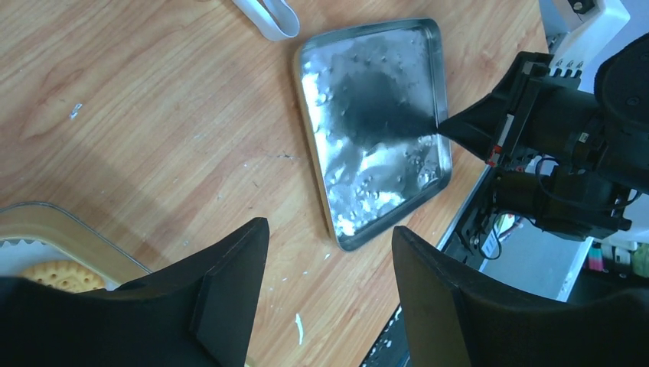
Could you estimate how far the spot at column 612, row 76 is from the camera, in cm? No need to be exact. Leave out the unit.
19
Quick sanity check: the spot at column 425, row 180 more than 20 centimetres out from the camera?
yes
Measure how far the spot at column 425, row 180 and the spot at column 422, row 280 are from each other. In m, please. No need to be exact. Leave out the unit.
0.29
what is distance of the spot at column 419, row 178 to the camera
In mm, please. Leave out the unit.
372
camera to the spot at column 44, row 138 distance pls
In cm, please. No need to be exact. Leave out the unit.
18
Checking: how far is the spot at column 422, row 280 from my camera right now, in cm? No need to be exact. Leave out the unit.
10
